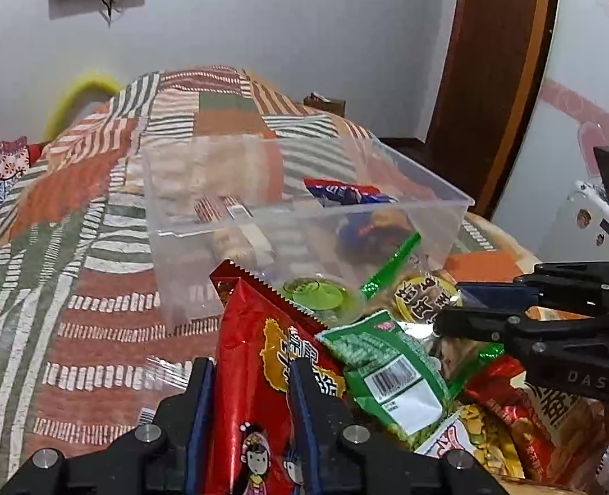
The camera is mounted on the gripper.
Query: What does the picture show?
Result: Robot grippers are among colourful snack packets beside a clear plastic box on a patterned bedspread.
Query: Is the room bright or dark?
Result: Bright
Query: quick q: point (531, 365) farther from cam than point (45, 324)? Return a boolean.
Result: false
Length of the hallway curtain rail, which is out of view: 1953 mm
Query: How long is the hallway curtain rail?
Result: 1953 mm
Query: What's the spatial distance between point (93, 56) and point (158, 431)?
Result: around 63.4 inches
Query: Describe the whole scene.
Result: A clear plastic box with a few packaged items inside sits on a bed covered with a patterned spread. In front of it, a black gripper reaches around a red snack packet, with green, yellow and red packets nearby and another black gripper at the right. Behind the bed are a pale wall and a brown door.
Query: Find the distance between the barcode at (388, 374) and the camera.
Result: around 6.0 inches
Query: What distance is there between the barcode at (388, 374) and point (74, 358)?
Result: around 7.4 inches
